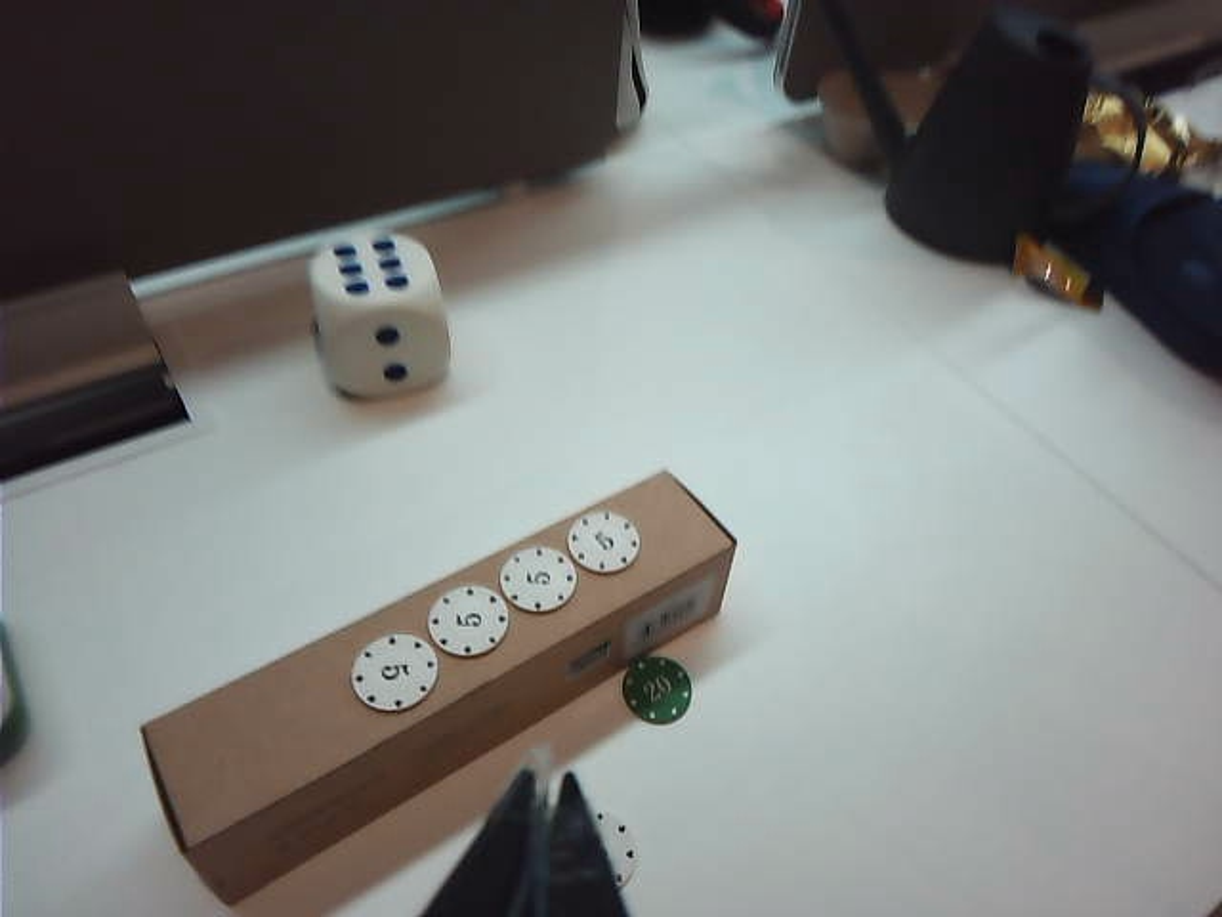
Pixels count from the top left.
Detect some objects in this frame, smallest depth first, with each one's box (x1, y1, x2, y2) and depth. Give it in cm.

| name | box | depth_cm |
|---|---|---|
| cardboard box | [141, 474, 735, 904] | 37.0 |
| white poker chip | [351, 632, 439, 713] | 40.3 |
| white poker chip | [428, 585, 508, 657] | 42.4 |
| white poker chip | [500, 546, 577, 613] | 44.2 |
| white poker chip | [569, 510, 642, 573] | 46.0 |
| green poker chip | [622, 655, 691, 724] | 48.2 |
| white dice | [309, 233, 451, 397] | 56.3 |
| black monitor | [0, 0, 626, 480] | 56.9 |
| dark blue pouch | [1050, 162, 1222, 376] | 71.8 |
| black kettle | [819, 0, 1146, 264] | 72.5 |
| gold foil wrapper | [1079, 92, 1222, 178] | 84.5 |

